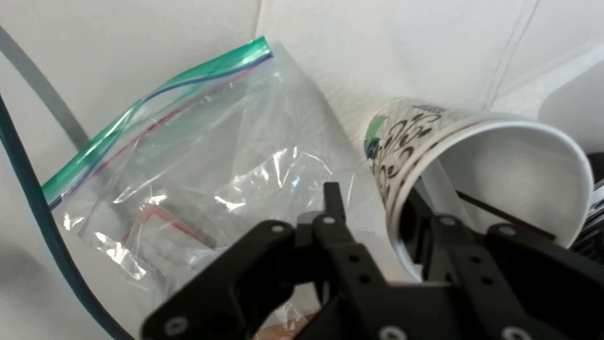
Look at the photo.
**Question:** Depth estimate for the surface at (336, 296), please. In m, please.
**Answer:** Estimated at 0.089 meters.

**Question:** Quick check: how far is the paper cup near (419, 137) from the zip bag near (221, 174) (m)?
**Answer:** Estimated: 0.144 meters.

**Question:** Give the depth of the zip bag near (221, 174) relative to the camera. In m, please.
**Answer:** Around 0.249 meters.

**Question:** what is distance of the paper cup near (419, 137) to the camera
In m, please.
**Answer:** Approximately 0.161 meters.

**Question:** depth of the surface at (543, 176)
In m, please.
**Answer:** 0.171 meters from the camera.

